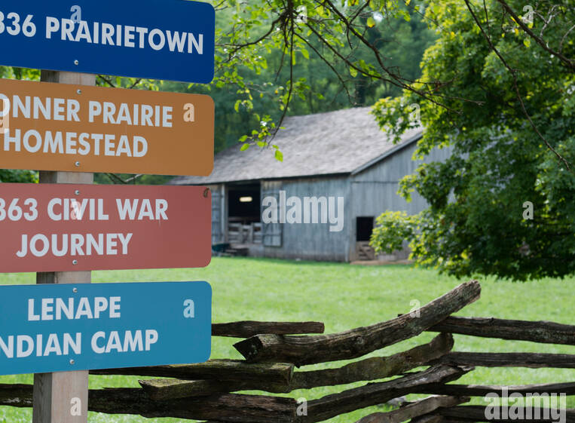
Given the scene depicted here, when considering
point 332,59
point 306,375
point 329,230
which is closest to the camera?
point 306,375

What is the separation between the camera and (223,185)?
37731 mm

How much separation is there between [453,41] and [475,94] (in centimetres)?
85

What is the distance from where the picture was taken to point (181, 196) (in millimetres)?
2762

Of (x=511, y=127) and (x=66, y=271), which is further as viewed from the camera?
(x=511, y=127)

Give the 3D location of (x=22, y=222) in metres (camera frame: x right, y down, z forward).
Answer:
(-0.85, 0.03, 2.46)

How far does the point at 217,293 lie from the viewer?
22070mm

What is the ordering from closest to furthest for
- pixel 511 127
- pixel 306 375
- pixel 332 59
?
pixel 306 375
pixel 332 59
pixel 511 127

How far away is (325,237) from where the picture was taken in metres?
32.5

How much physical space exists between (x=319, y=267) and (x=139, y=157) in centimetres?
2673

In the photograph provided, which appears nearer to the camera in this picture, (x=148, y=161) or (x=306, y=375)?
(x=148, y=161)

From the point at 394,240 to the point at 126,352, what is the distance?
10.5 meters

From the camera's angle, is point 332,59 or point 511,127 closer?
point 332,59

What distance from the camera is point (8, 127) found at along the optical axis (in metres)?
2.48

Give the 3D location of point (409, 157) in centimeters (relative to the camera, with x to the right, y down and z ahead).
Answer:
(519, -226, 3260)

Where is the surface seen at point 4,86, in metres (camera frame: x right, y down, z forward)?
(-0.90, -0.40, 2.48)

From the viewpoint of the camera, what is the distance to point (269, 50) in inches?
270

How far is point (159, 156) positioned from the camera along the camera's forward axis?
8.91 ft

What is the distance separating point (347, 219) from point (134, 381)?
70.2 feet

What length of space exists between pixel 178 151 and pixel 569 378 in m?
11.2

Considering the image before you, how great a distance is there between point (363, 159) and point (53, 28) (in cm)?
2940

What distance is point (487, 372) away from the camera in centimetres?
1292

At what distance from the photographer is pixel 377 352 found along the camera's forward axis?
47.2 feet
